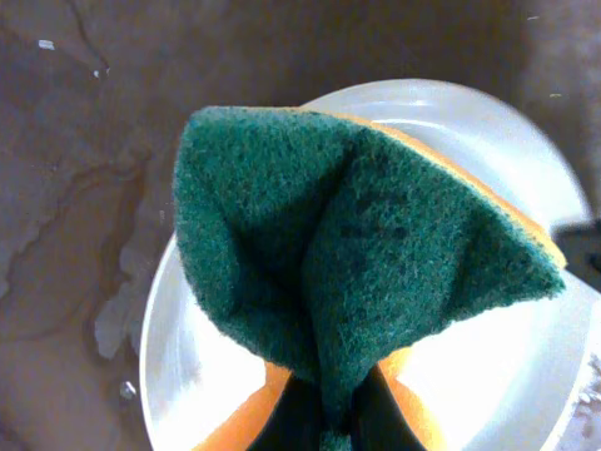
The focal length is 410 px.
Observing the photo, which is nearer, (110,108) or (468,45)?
(110,108)

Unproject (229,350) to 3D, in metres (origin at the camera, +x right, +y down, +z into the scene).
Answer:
(-0.026, 0.046, 0.152)

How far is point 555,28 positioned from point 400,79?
0.084 m

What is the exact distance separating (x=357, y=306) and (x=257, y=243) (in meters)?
0.022

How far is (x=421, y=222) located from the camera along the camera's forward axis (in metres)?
0.067

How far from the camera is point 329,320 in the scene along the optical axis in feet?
0.243

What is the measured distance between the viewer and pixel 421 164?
66 mm

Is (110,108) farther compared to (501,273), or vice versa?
(110,108)

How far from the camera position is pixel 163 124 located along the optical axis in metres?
0.140

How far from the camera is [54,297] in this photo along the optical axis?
13.8cm

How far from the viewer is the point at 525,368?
188 millimetres

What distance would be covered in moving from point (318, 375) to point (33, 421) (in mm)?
118

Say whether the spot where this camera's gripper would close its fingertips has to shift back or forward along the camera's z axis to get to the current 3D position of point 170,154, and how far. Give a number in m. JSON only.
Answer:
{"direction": "forward", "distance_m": 0.047}

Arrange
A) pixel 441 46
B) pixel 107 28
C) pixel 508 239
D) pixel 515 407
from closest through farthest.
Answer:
pixel 508 239
pixel 107 28
pixel 441 46
pixel 515 407

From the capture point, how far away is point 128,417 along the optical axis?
5.85 inches

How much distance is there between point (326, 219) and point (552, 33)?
0.171 metres

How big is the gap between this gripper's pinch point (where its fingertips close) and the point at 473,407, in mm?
127

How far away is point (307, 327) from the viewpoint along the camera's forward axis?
0.079m

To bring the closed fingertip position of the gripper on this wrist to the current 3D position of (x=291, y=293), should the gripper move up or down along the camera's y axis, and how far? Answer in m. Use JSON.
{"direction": "up", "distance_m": 0.020}

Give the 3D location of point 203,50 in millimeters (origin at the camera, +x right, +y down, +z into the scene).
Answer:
(-32, -59, 140)

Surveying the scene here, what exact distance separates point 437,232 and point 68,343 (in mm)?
129

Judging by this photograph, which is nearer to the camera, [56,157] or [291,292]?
[291,292]

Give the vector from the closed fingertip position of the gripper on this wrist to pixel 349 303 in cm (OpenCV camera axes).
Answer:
(0.0, -2.0, -2.3)

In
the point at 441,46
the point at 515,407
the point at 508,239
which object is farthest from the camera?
the point at 515,407

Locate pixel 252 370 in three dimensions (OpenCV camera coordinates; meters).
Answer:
(-0.018, 0.055, 0.155)

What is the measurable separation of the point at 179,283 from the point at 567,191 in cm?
16.6

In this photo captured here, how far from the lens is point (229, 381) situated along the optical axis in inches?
6.08
